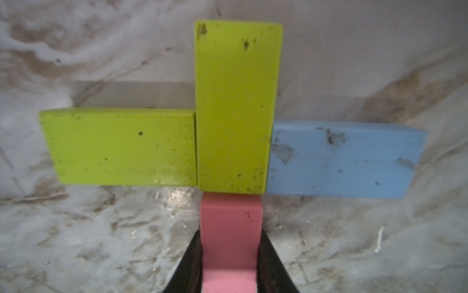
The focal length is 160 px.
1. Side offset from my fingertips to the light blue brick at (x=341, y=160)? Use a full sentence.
Laterally, the light blue brick at (x=341, y=160) lies away from the gripper tips by 4.4 centimeters right.
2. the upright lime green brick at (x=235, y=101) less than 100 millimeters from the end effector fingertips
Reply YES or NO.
YES
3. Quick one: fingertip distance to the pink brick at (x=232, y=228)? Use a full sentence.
The pink brick at (x=232, y=228) sits 2.7 centimeters from the gripper's fingertips.
